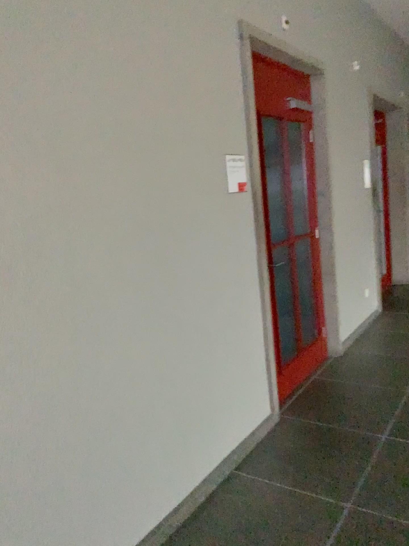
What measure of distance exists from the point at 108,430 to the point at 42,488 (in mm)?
320

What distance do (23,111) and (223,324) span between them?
1.48 metres

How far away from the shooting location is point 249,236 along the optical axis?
2.73 metres

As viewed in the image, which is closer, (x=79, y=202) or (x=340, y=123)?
(x=79, y=202)

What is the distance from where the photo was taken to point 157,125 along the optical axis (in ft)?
6.70

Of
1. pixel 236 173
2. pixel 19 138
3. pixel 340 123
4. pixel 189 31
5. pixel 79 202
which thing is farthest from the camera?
pixel 340 123

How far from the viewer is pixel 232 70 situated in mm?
2582

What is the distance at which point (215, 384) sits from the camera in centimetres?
243

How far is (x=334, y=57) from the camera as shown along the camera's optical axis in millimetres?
4016

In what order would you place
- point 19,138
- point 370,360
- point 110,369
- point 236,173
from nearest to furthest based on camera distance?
point 19,138 < point 110,369 < point 236,173 < point 370,360

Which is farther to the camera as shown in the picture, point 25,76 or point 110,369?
point 110,369

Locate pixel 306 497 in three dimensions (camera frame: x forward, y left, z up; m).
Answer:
(2.20, -0.50, -1.11)

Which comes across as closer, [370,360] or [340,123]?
[370,360]

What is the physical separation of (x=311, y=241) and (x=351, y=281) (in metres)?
0.88

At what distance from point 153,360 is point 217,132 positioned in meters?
1.26

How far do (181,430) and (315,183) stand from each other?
2.37 metres

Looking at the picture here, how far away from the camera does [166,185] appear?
6.86 ft

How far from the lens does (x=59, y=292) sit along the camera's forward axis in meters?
1.60

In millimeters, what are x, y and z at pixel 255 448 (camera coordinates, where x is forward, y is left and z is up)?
(2662, -305, -1057)

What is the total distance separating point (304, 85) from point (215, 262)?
194 cm

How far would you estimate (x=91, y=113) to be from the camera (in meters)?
1.72

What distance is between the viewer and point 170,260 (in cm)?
212

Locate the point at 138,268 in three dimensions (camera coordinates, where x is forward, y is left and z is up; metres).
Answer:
(1.93, 0.28, -0.01)
